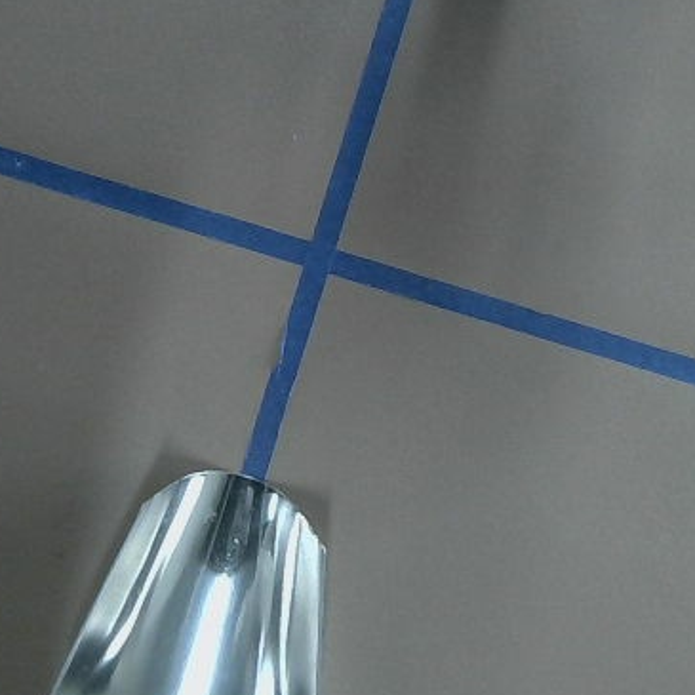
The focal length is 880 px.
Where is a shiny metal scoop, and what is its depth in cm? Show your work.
Position in the image: (185, 684)
Opposite edges: (84, 624), (320, 640)
Size in the image = sqrt((320 - 84)^2 + (640 - 624)^2) = 237 px
Actual size: about 8.8 cm
Distance = focal length * actual size / size in the image = 880 * 8.8 / 237 = 32.7 cm
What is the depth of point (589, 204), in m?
0.35
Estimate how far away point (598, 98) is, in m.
0.35
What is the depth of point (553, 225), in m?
0.35
